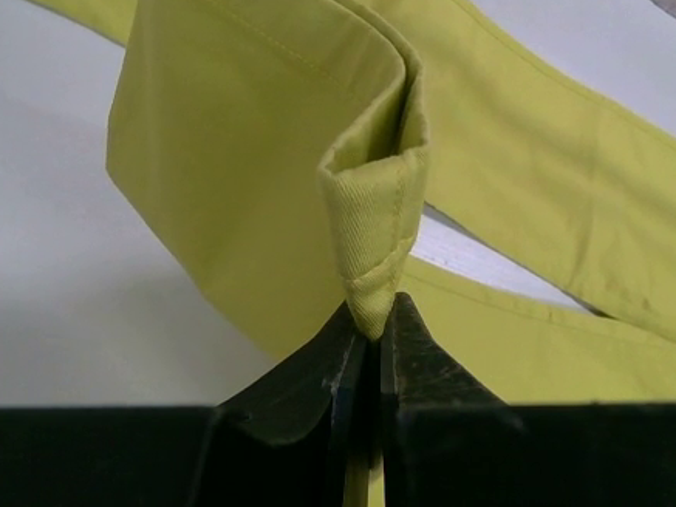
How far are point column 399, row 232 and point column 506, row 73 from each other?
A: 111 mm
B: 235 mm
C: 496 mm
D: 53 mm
C: 496 mm

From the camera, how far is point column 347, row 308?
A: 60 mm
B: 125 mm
B: 125 mm

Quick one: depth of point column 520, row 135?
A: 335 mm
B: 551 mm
B: 551 mm

